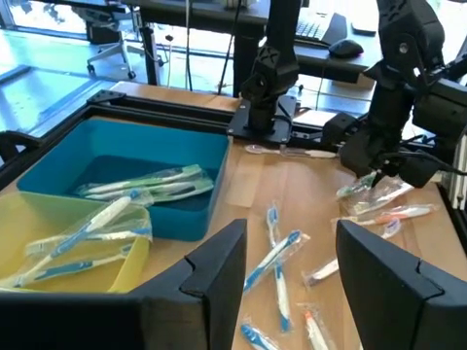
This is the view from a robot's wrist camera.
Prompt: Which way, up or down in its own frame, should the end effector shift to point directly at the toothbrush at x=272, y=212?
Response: In the gripper's own frame, the vertical direction toward the toothbrush at x=272, y=212 is down.

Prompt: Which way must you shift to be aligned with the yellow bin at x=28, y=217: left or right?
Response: From what I can see, left.

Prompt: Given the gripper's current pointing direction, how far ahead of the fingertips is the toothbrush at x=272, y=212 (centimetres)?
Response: 33.5 cm from the fingertips.

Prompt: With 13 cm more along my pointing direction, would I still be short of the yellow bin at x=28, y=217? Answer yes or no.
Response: yes

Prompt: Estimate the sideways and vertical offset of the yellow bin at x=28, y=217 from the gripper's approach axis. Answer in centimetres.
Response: Shift 31.7 cm to the left and 13.3 cm down.

